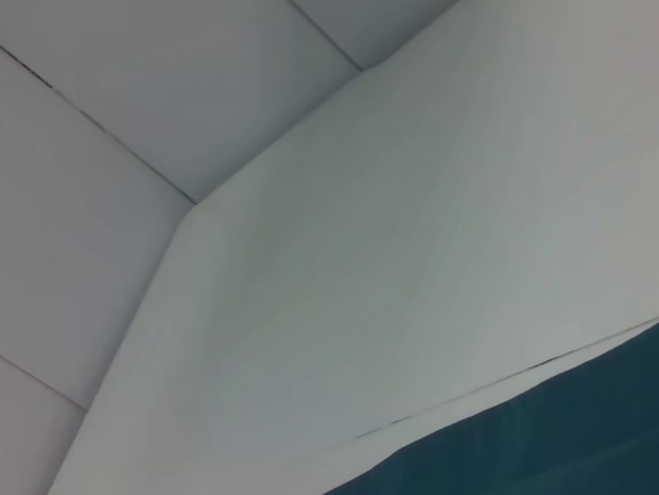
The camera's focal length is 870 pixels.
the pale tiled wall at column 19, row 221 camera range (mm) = 1111
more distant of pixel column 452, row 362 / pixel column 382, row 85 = pixel column 382, row 85
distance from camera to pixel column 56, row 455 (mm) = 1032
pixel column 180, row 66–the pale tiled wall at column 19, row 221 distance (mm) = 286
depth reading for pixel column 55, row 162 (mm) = 1172
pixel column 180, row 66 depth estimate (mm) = 1129
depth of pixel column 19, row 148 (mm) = 1143
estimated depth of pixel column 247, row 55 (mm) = 1094
